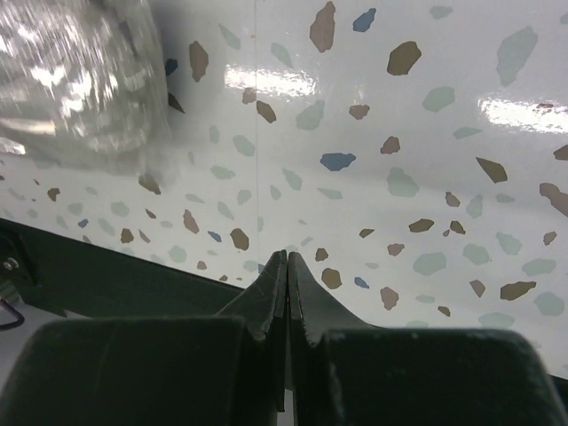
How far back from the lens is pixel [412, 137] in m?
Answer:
0.175 m.
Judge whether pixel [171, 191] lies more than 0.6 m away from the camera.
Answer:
No.
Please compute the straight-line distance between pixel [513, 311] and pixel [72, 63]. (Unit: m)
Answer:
0.270 m.
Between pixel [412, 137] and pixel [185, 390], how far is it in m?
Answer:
0.171 m.
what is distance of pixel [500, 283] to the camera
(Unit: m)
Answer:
0.203 m.
